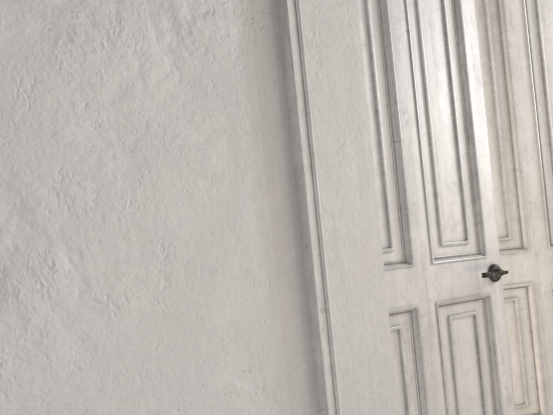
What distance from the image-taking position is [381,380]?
3311 mm

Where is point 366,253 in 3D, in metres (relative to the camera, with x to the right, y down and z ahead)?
(0.34, 0.18, 3.33)

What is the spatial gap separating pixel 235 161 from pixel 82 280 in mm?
687

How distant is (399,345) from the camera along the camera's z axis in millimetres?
3451

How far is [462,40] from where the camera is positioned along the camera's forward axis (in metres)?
3.90

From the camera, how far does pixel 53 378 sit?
2.50 m

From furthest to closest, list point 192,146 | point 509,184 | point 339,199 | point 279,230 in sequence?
point 509,184 > point 339,199 > point 279,230 > point 192,146

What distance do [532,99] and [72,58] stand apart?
2666 mm

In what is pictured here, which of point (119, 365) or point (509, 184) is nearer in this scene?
point (119, 365)

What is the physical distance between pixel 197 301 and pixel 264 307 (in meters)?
0.27

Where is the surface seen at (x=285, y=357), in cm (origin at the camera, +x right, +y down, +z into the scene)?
(3, 52, 303)

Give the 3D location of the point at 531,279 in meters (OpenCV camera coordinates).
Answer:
(1.30, 0.37, 4.41)

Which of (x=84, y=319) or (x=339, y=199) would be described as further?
(x=339, y=199)

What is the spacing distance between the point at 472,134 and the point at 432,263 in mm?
659

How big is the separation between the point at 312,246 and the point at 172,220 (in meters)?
0.55

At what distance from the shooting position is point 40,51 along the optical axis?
259 centimetres

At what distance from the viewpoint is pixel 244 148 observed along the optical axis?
3019 mm

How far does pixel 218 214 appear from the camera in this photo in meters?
2.92

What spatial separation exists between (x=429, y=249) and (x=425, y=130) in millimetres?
508

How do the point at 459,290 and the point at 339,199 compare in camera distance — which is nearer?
the point at 339,199

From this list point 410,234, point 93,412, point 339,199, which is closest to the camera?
point 93,412

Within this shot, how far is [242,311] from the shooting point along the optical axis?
9.63 ft

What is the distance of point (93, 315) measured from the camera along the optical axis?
2.60 m
